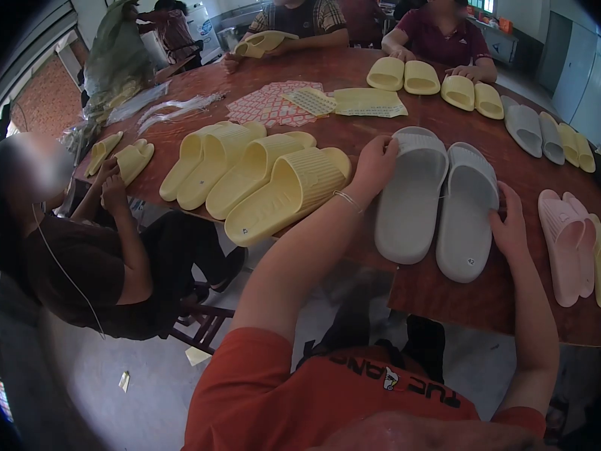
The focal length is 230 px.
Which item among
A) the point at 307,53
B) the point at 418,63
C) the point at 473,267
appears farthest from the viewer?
the point at 307,53

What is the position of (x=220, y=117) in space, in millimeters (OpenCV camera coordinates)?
(-236, -315, 593)

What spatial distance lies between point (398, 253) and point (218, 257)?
782 millimetres

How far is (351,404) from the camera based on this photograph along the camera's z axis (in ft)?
0.571

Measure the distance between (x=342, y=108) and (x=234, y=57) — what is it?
691 millimetres

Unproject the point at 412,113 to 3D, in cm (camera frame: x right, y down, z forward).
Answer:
(25.6, -26.7, 45.0)

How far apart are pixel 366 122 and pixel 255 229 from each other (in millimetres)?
326

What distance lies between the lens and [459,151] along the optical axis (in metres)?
0.317

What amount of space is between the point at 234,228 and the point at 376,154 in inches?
9.82

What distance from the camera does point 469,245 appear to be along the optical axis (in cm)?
27.3

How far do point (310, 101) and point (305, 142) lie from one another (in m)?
0.190

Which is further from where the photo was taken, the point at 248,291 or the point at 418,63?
the point at 418,63

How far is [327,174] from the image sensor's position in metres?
0.350

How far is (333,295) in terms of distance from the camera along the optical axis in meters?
0.892

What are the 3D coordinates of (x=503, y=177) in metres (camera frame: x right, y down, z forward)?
(0.397, -0.103, 0.317)

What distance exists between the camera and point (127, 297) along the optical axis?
0.422m

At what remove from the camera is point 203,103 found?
0.679 m

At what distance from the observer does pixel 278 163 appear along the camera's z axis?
36.9 centimetres

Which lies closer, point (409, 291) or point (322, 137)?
point (409, 291)

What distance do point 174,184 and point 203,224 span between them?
1.225 feet

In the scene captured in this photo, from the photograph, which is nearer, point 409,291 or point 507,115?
point 409,291

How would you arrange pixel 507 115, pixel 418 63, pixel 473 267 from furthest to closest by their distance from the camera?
pixel 418 63 → pixel 507 115 → pixel 473 267

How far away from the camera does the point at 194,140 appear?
465 millimetres
